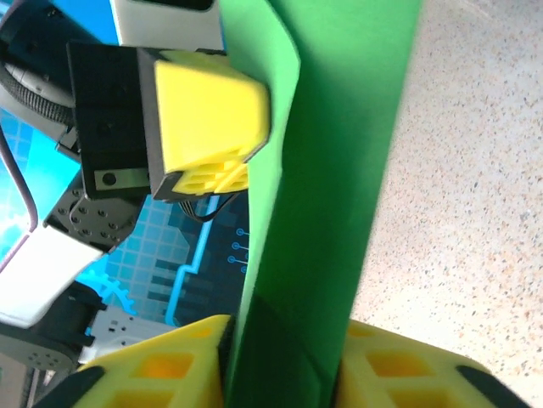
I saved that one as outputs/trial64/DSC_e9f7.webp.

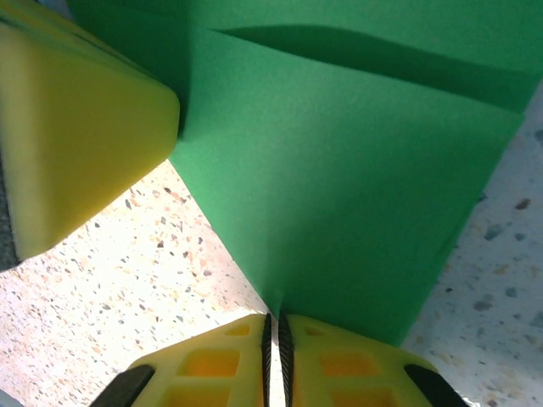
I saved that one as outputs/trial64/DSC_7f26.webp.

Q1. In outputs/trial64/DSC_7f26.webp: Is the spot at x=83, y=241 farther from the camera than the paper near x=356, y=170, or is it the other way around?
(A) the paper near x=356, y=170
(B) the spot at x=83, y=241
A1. (B) the spot at x=83, y=241

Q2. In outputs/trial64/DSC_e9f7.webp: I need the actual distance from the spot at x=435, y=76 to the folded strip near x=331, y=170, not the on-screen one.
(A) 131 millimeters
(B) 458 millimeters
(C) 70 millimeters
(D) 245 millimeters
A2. (B) 458 millimeters

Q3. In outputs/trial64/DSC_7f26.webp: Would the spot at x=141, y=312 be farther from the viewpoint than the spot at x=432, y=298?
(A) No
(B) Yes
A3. (B) Yes

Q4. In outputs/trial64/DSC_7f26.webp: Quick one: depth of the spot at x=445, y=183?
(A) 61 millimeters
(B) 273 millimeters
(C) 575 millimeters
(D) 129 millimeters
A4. (A) 61 millimeters

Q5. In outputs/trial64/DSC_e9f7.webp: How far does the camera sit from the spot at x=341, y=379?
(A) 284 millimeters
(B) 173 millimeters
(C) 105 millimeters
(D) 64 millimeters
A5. (D) 64 millimeters

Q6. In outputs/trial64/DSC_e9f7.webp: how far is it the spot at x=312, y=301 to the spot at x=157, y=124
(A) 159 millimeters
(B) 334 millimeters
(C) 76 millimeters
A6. (C) 76 millimeters

